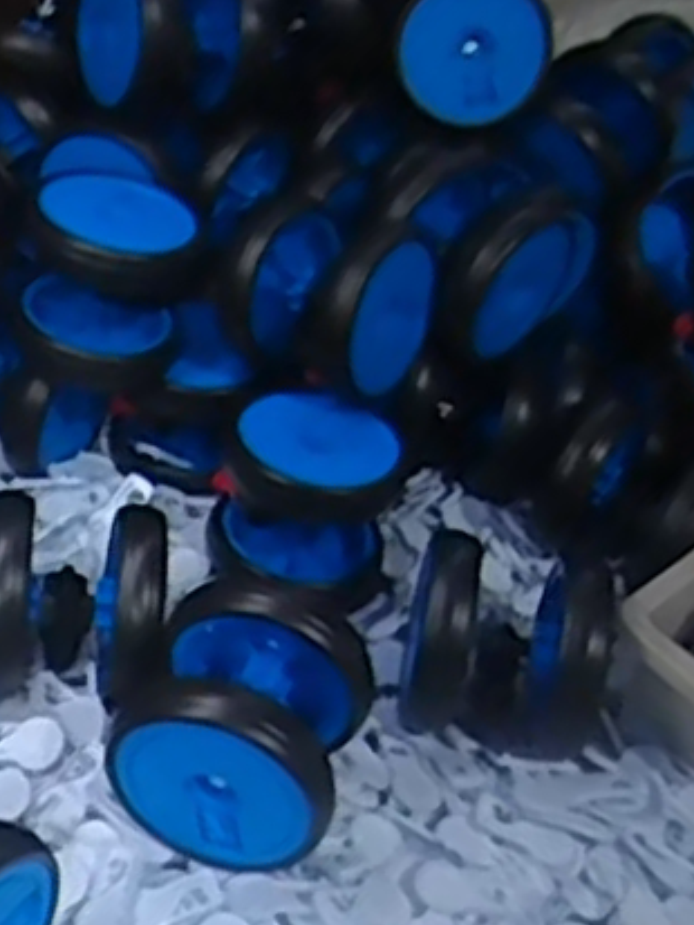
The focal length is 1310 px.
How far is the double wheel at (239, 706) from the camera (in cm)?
78.0
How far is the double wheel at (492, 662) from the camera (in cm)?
88.8
